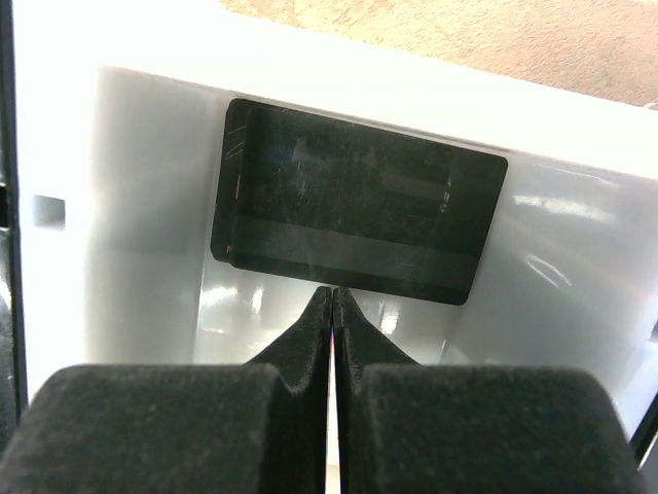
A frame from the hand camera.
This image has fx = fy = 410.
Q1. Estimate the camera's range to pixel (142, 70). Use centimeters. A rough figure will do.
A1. 6

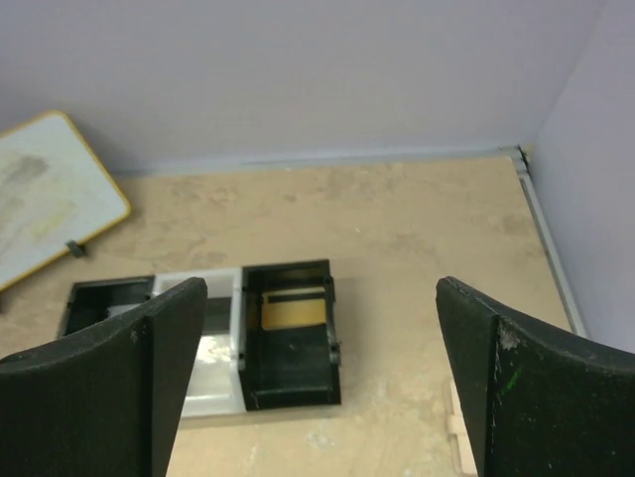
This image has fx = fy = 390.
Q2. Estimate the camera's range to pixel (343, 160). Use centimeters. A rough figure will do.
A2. 73

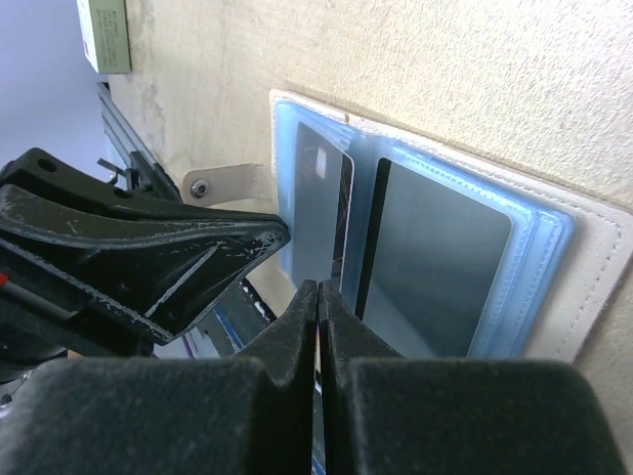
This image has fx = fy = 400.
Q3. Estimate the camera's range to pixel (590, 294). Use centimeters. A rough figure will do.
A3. 10

